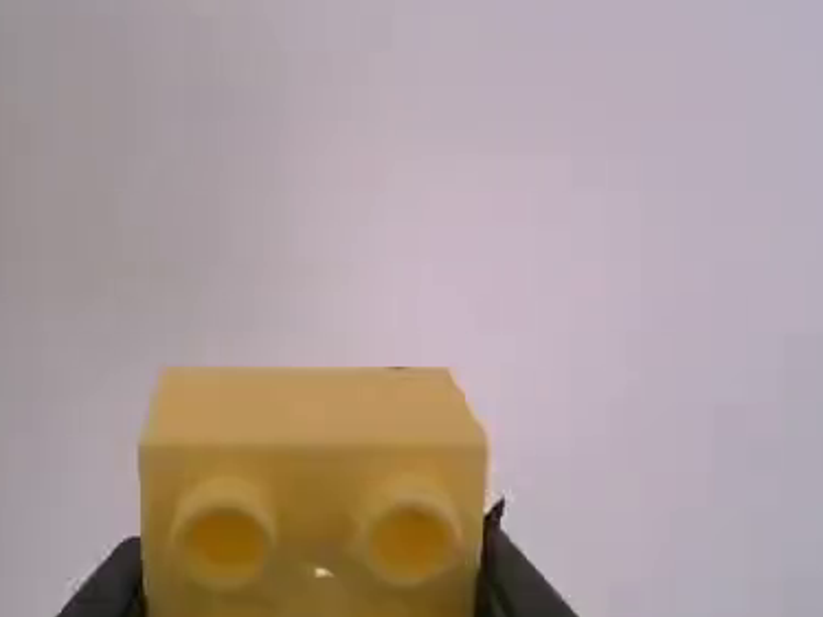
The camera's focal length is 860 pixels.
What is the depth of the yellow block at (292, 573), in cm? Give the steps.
Physical span ≈ 3.2 cm
Endpoints: (143, 573), (477, 573)
Span in the image = 477 - 143 = 334 px
Depth = focal length × physical span / span in the image = 860 × 3.2 / 334 = 8.2 cm
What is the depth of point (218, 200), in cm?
22.1
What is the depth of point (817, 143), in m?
0.235
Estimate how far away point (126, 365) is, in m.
0.224
